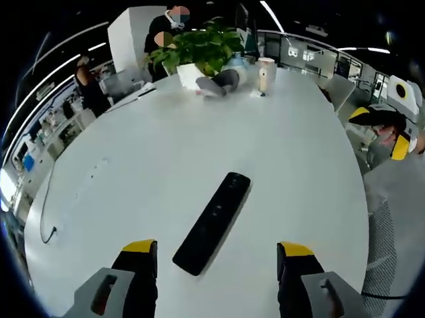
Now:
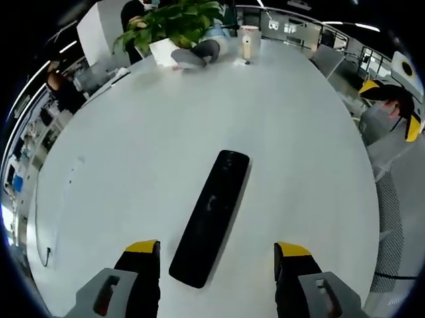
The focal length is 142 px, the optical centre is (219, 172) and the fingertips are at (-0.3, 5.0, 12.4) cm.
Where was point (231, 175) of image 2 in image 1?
[235, 191]
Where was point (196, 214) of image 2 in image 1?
[201, 219]
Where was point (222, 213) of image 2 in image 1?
[223, 220]
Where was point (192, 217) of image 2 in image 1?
[198, 221]
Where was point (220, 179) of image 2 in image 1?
[225, 194]
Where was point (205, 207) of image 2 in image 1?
[211, 213]
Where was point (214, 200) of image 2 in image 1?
[219, 209]
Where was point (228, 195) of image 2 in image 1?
[230, 206]
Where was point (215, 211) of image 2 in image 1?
[218, 218]
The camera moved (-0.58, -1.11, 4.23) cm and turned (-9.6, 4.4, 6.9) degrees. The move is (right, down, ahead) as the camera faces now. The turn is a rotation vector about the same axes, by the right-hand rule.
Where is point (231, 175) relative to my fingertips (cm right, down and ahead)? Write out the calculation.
Match in image 1: (235, 191)
Lens distortion: small
Corrected for the turn = (235, 191) rotated by (9.6, -4.4, -6.9) degrees = (225, 166)
Disparity in y = 166 - 175 = -9 px, too small to triangulate
Depth ≈ 15.4 cm
Right of the camera = (x - centre x) × depth / focal length = (231 - 219) × 15.4 / 142 = 1.3 cm
Down from the camera = (y - centre y) × depth / focal length = (175 - 172) × 15.4 / 142 = 0.3 cm
From the fingertips = (right, down, depth) - fingertips = (1.3, 0.3, 15.4) - (-0.3, 5.0, 12.4) = (1.6, -4.7, 3.0) cm
Between the fingers? no
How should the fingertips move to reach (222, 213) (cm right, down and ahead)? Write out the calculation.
Match in image 1: (223, 220)
Lens distortion: small
Corrected for the turn = (223, 220) rotated by (9.6, -4.4, -6.9) degrees = (216, 195)
Disparity in y = 195 - 213 = -18 px
Pixels from centre = 195 - 172 = 23 px
Depth = (focal length × move down - pixels from centre × move ahead) / disparity = (142 × (-1.11) - 23 × 4.23) / (-18) = (-157.62 - 97.29) / (-18) = -254.91 / (-18) = 14.2 cm
Right of the camera ≈ 0.3 cm
Down from the camera ≈ 4.3 cm
From the fingertips = (right, down, depth) - fingertips = (0.3, 4.3, 14.2) - (-0.3, 5.0, 12.4) = (0.6, -0.7, 1.8) cm
Between the fingers? no
